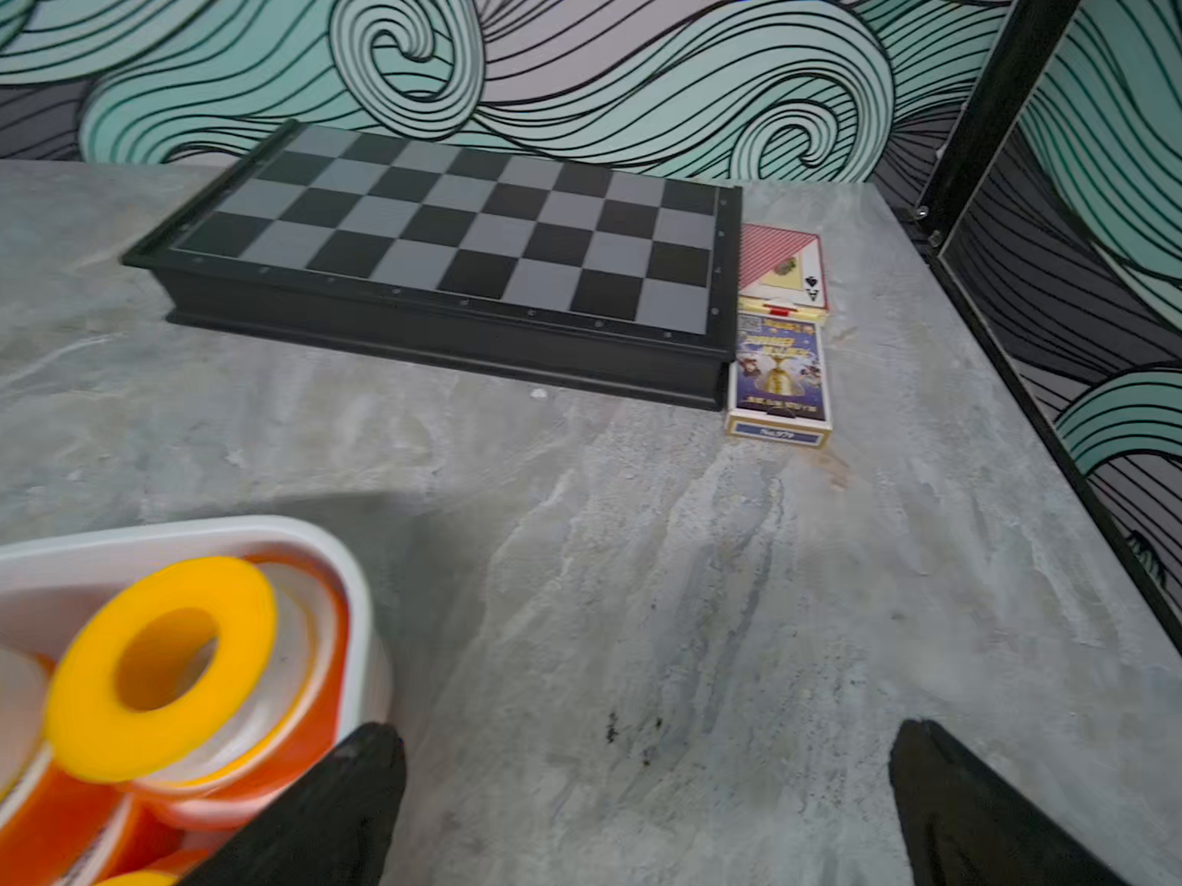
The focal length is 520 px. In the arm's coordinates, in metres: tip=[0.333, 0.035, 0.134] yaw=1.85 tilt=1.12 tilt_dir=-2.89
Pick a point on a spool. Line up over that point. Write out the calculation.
Spool: pixel (159, 679)
Going straight down, the gripper lands at: (616, 817)
Error right in the picture ≈ -0.139 m
Error up in the picture ≈ 0.025 m
Picture right, in the arm's axes = (cos(yaw), sin(yaw)) = (cos(1.85), sin(1.85)) = (-0.276, 0.961)
Picture up, in the arm's axes = (-sin(yaw), cos(yaw)) = (-0.961, -0.276)
Move = error right · picture right + error up · picture up = -0.139 · (-0.276, 0.961) + 0.025 · (-0.961, -0.276) = (0.014, -0.140) m
Goal = tip + move = (0.333, 0.035) + (0.014, -0.140) = (0.347, -0.105) m
Length of the move = √(0.014² + (-0.140)²) = 0.141 m
Already lined up (within 0.02 m)? 0.141 ≥ 0.02, so no
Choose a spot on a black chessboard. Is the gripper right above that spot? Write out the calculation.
Black chessboard: pixel (464, 233)
Going straight down, the gripper lands at: (616, 817)
Error right in the picture ≈ -0.112 m
Error up in the picture ≈ 0.295 m
Picture right, in the arm's axes = (cos(yaw), sin(yaw)) = (cos(1.85), sin(1.85)) = (-0.276, 0.961)
Picture up, in the arm's axes = (-sin(yaw), cos(yaw)) = (-0.961, -0.276)
Move = error right · picture right + error up · picture up = -0.112 · (-0.276, 0.961) + 0.295 · (-0.961, -0.276) = (-0.253, -0.189) m
Goal = tip + move = (0.333, 0.035) + (-0.253, -0.189) = (0.080, -0.154) m
Length of the move = √((-0.253)² + (-0.189)²) = 0.316 m
Lined up (within 0.02 m)? 0.316 ≥ 0.02, so no
